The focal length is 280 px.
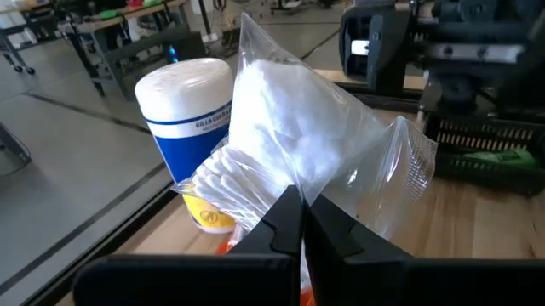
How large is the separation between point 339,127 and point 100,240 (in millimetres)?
404

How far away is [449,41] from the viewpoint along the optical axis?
0.205m

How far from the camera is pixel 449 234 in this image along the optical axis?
32.9 cm

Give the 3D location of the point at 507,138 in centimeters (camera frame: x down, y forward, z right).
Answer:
(-2.4, 40.9, 35.0)

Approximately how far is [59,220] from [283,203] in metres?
2.104

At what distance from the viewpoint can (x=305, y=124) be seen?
11.6 centimetres

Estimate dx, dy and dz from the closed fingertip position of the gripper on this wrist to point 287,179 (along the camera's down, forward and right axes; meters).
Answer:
(-0.009, 0.004, -0.005)

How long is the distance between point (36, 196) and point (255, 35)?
96.86 inches

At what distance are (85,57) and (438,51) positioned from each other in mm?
3579

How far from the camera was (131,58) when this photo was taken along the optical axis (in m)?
3.348

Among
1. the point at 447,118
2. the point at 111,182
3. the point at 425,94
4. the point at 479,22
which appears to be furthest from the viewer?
the point at 111,182

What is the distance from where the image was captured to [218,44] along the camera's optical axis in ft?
13.986

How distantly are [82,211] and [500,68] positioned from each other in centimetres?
209.1

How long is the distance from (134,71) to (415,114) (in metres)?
3.397

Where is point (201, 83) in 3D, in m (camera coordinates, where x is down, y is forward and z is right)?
(-0.070, 0.269, -0.071)

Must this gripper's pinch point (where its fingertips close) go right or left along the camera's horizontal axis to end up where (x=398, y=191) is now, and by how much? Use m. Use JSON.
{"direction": "right", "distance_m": 0.052}

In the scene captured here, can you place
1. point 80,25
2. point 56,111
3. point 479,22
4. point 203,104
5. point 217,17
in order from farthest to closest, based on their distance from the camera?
point 217,17, point 56,111, point 80,25, point 203,104, point 479,22

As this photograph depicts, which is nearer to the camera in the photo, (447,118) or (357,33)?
(357,33)

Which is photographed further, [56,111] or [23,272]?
[56,111]

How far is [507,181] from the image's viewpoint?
0.351 metres

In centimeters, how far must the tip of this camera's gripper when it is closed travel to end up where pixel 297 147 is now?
2.3

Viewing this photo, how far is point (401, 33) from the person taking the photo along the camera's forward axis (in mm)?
197

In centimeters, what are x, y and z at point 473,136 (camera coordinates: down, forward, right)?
(-2.9, 42.8, 31.3)

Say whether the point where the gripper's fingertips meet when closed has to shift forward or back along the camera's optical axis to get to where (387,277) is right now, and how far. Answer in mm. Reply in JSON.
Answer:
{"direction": "back", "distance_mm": 68}

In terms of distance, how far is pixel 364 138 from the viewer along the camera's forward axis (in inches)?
4.84

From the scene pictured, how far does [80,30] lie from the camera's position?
7.928 feet

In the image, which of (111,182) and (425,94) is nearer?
(425,94)
